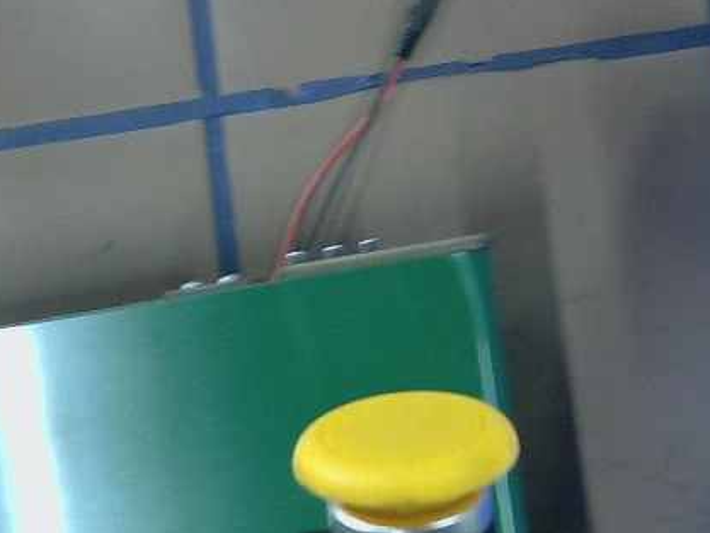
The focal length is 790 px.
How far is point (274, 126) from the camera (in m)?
0.37
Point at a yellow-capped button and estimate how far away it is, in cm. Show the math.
Location: (409, 457)
Endpoints: (293, 458), (515, 458)
Apparent span = 515 − 293 = 222 px
Real span ≈ 4.1 cm
Depth = focal length × real span ÷ apparent span = 790 × 4.1 ÷ 222 = 14.6 cm
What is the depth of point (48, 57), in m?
0.37
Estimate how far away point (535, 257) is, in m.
0.37
